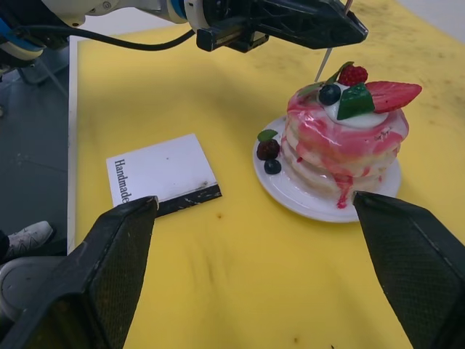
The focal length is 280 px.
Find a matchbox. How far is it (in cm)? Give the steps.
Pixel: (162, 173)
Opposite edges: (111, 194), (209, 165)
Size in pixels = sqrt((209 - 111)^2 + (194 - 165)^2) = 102 px
True size: about 8.5 cm
Distance = focal length * true size / size in pixels = 280 * 8.5 / 102 = 23.3 cm
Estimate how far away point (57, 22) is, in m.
0.231
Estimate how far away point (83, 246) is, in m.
0.066
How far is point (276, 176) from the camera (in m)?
0.233
